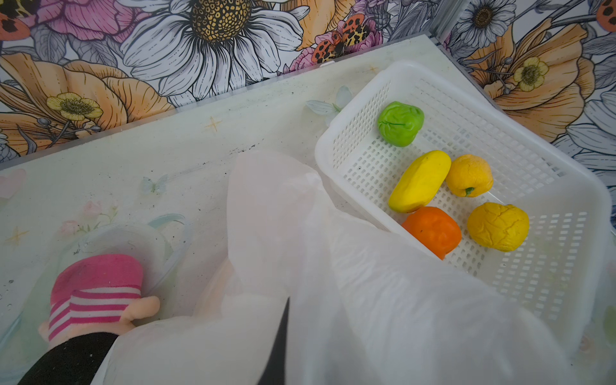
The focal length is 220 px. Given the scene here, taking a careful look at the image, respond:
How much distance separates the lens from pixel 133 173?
377 mm

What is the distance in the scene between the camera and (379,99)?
1.245ft

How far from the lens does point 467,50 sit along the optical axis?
56.8cm

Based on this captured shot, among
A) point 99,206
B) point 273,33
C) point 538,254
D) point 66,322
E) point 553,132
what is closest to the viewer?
point 66,322

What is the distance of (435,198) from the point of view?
1.294ft

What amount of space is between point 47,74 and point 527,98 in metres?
0.912

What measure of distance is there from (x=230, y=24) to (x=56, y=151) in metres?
0.383

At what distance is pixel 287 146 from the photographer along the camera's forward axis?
16.23 inches

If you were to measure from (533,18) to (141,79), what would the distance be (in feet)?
2.539

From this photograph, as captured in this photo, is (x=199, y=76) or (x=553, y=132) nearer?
(x=199, y=76)

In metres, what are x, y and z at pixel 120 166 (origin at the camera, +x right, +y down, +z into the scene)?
(-0.314, -0.030, 0.379)

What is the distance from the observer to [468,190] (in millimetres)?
362

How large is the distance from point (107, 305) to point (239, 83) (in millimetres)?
415

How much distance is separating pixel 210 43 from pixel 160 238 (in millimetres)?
320

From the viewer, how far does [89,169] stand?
37.4 centimetres

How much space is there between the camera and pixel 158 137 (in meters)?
0.405

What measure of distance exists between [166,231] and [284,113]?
0.289m

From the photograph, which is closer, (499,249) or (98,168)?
(499,249)

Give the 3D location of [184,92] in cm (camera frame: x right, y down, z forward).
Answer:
(-23.4, -17.4, 43.6)

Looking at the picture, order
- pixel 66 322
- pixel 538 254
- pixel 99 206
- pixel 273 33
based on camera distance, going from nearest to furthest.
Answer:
pixel 66 322
pixel 538 254
pixel 99 206
pixel 273 33

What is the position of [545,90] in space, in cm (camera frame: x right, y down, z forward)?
(52.9, -18.9, 46.4)

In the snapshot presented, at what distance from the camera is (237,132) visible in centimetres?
41.8

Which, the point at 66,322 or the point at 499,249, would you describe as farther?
the point at 499,249
